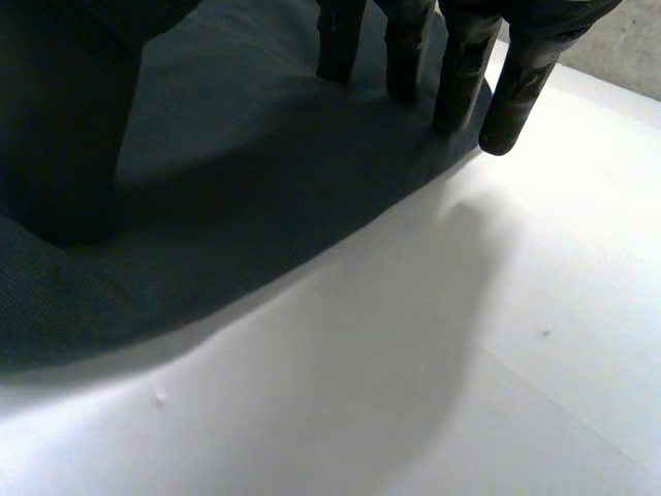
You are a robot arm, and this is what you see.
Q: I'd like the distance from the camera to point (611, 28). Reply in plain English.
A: Looking through the camera, point (611, 28) is about 47.6 cm away.
